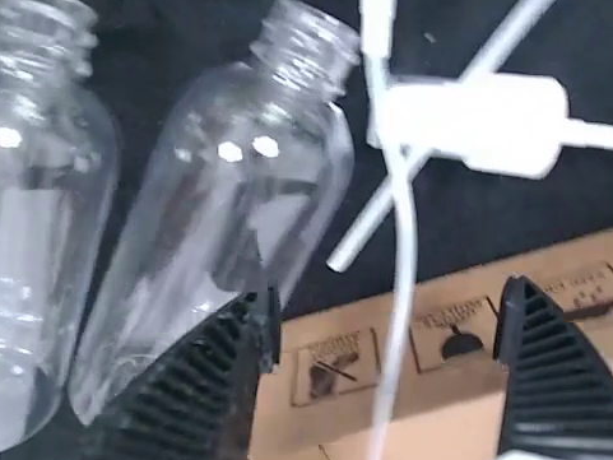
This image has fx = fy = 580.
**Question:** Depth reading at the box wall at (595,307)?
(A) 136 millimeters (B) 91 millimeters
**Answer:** A

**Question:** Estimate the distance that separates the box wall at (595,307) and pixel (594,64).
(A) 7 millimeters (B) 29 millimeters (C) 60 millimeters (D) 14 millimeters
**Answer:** C

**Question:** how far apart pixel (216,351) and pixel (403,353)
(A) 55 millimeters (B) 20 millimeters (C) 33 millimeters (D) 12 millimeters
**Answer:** A

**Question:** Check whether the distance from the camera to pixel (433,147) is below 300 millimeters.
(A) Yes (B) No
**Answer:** A

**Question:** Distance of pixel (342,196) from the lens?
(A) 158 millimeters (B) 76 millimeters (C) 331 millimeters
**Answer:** A

